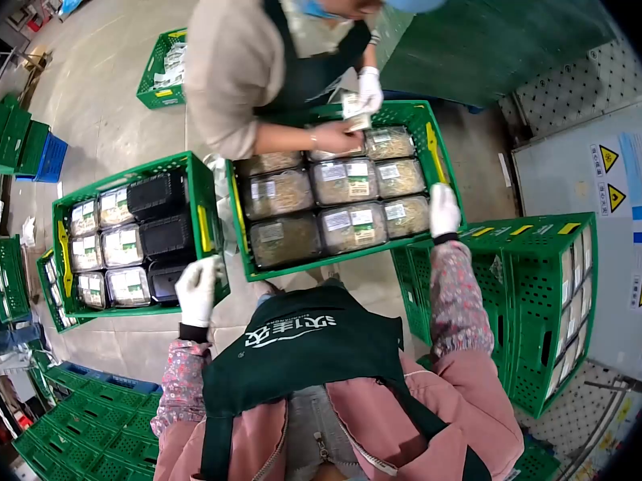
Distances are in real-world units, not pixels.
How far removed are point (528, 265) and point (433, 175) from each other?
1.354 ft

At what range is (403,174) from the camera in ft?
2.48

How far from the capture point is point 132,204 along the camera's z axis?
1.692ft

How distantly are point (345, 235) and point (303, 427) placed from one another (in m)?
0.51

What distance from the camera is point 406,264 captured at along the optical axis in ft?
4.38

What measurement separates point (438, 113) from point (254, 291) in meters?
1.80

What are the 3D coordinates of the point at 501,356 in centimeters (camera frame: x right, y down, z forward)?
(69.0, 43.6, 66.7)

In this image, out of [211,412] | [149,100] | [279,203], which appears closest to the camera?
[211,412]

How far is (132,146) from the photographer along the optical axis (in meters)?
1.27

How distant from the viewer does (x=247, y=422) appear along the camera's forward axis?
7.71 inches

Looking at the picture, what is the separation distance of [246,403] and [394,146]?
0.80 meters

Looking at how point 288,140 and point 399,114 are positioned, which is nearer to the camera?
point 288,140

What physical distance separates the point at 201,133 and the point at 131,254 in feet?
1.46

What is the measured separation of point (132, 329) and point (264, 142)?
1.58 meters

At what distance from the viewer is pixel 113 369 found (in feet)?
3.95

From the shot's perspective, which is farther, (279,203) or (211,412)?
(279,203)

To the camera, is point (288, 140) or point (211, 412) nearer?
point (211, 412)

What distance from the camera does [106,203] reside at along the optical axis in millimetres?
563

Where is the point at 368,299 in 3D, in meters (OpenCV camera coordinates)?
(0.299, 0.363, 1.487)

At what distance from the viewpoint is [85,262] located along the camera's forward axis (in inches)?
21.42

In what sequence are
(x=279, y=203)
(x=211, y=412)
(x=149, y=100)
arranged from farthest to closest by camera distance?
1. (x=149, y=100)
2. (x=279, y=203)
3. (x=211, y=412)

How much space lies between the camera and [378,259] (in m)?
1.45

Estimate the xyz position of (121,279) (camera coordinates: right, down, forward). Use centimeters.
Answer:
(-60.9, 12.3, 56.7)
